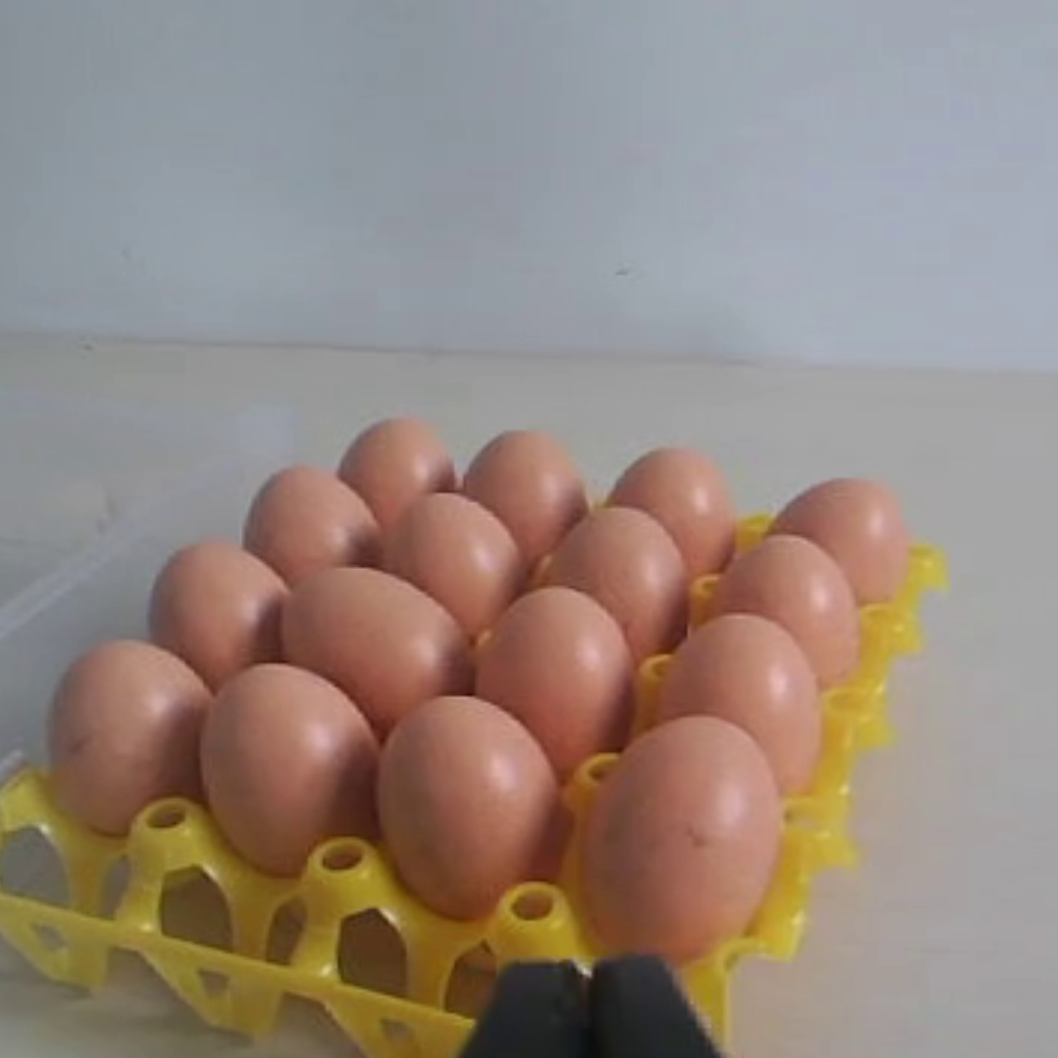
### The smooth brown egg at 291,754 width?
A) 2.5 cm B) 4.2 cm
B

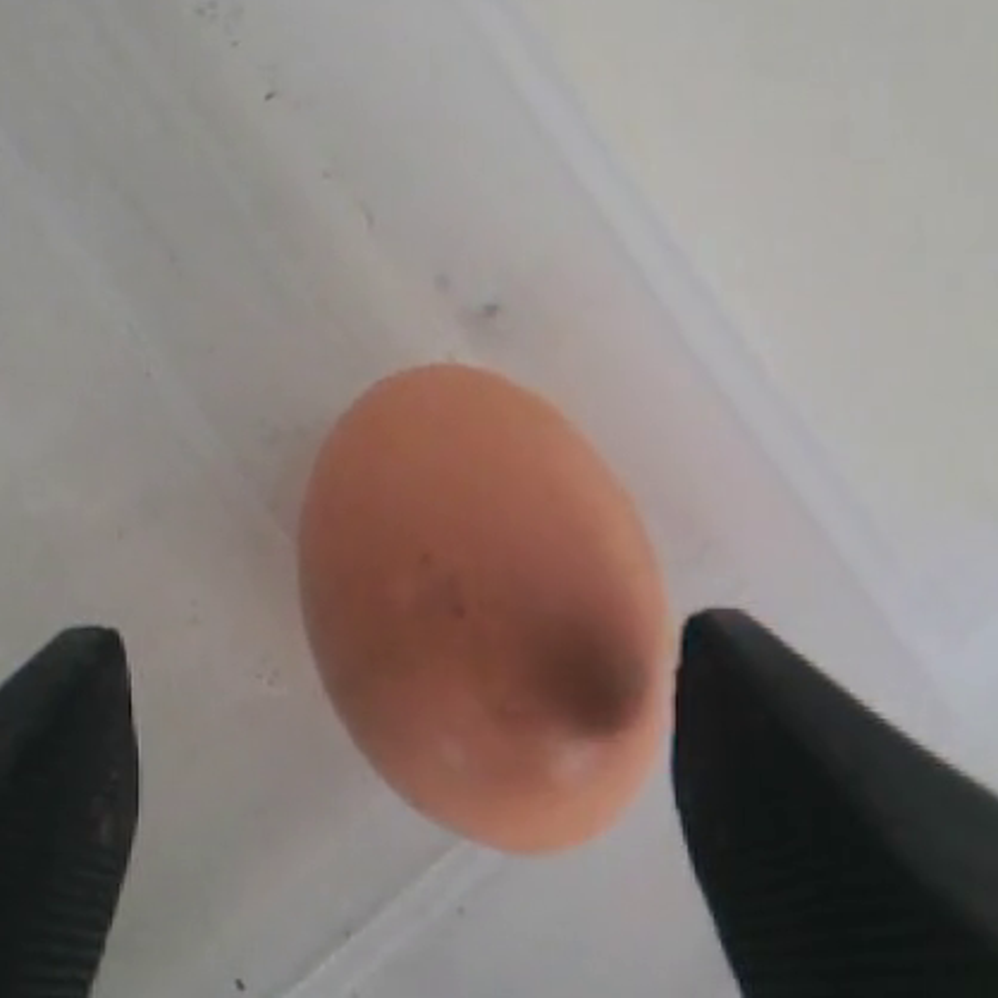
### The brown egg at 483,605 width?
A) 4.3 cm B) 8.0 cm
A

